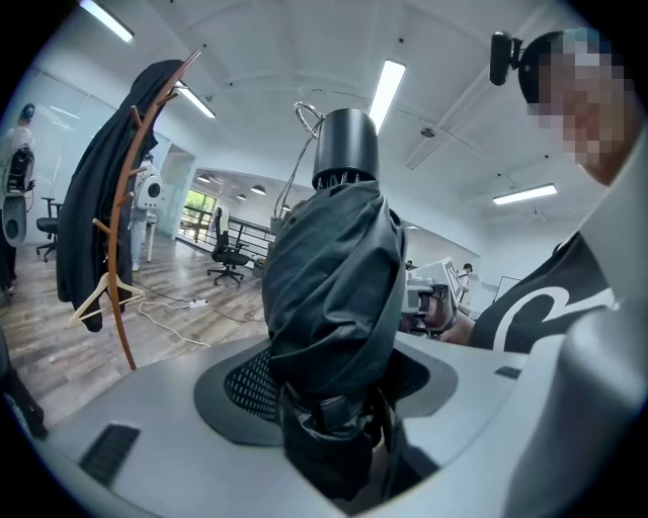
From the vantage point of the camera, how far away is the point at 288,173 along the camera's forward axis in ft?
10.44

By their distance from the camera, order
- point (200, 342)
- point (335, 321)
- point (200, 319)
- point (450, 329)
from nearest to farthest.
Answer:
point (335, 321) < point (450, 329) < point (200, 342) < point (200, 319)

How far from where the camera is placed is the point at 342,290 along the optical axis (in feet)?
0.24

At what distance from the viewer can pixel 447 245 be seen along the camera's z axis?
3.36 m

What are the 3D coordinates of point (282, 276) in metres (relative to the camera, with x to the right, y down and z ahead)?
(-0.023, 0.010, 0.081)

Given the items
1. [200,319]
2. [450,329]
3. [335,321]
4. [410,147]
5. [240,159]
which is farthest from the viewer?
[240,159]

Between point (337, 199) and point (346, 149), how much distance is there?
4.7 centimetres

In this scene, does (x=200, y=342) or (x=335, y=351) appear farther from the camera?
(x=200, y=342)

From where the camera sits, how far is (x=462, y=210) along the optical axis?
2944 millimetres

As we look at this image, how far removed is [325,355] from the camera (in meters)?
0.07

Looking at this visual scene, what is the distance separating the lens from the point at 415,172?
2.90 m

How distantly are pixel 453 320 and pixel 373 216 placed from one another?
20.5 cm

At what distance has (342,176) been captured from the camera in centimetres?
9.6

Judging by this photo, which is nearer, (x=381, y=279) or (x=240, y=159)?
(x=381, y=279)

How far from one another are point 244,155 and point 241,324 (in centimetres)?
374.2

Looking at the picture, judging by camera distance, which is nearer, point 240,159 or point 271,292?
point 271,292

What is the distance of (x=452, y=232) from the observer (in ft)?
10.18

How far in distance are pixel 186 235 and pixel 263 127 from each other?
135.67 inches

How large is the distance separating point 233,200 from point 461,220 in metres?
5.99

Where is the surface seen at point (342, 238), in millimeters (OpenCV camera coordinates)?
(9, -10, 78)

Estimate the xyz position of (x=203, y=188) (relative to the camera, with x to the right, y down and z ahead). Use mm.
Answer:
(-3497, -2001, 3461)

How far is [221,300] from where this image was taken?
1.76 m

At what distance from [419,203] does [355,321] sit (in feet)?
12.87
